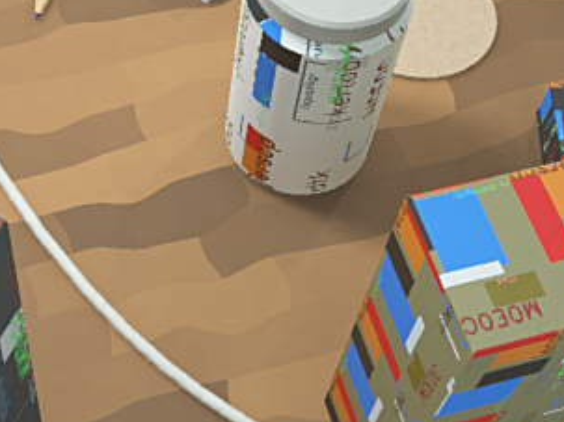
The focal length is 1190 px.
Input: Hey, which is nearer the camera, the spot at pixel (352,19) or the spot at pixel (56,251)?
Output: The spot at pixel (352,19).
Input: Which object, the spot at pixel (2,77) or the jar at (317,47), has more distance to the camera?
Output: The spot at pixel (2,77).
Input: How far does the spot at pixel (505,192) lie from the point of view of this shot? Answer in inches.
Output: Roughly 16.5 inches.
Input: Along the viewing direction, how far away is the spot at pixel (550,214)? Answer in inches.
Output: Roughly 16.4 inches.
